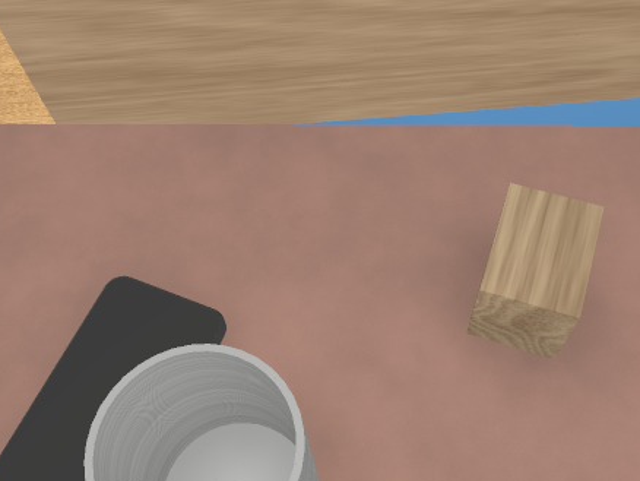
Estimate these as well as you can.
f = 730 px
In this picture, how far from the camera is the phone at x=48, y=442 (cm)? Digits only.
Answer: 35.3
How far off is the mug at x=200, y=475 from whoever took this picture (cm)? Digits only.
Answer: 34.5
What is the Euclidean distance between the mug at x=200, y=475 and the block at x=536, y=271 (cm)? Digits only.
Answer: 18.6
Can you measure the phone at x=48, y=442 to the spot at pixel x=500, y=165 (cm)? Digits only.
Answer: 28.6
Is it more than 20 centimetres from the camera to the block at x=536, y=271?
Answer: Yes
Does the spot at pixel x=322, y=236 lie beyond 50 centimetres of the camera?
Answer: No
